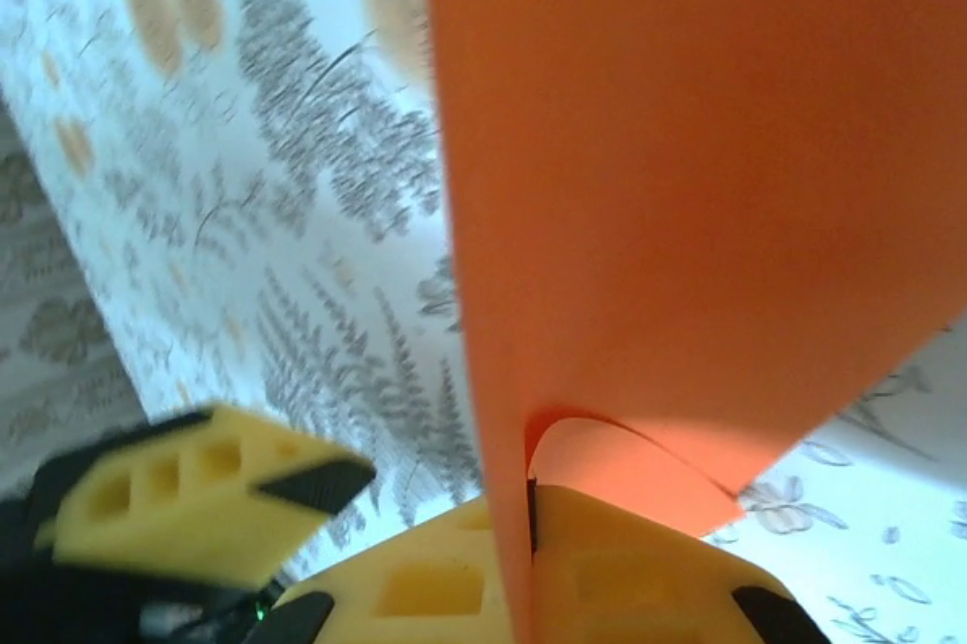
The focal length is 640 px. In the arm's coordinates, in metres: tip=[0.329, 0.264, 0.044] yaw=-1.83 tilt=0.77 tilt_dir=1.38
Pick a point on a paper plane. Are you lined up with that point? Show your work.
Paper plane: at (713, 162)
Going straight down, the gripper lands at: (637, 425)
Gap right in the picture ~ 0.006 m
Gap up in the picture ~ 0.047 m
Picture right, in the arm's axes = (cos(yaw), sin(yaw)) = (cos(-1.83), sin(-1.83)) = (-0.256, -0.967)
Picture up, in the arm's axes = (-sin(yaw), cos(yaw)) = (0.967, -0.256)
Move = gap right * picture right + gap up * picture up = 0.006 * (-0.256, -0.967) + 0.047 * (0.967, -0.256) = (0.044, -0.018) m
Target = tip + move = (0.329, 0.264) + (0.044, -0.018) = (0.373, 0.246) m
Length of the move = sqrt(0.044**2 + (-0.018)**2) = 0.048 m
Lined up (within 0.02 m)? 0.048 >= 0.02, so no
